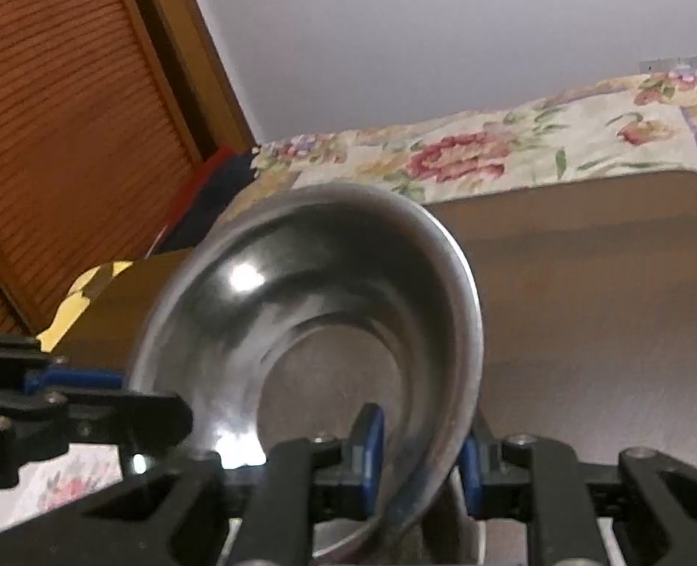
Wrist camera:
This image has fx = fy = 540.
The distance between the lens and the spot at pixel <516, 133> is 1.24 metres.
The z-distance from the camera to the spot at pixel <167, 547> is 0.06 metres.
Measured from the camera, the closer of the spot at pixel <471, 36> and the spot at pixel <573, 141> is the spot at pixel <573, 141>.
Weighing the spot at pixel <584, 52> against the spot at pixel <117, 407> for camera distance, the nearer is the spot at pixel <117, 407>.
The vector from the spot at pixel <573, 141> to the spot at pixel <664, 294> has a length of 0.93 metres.
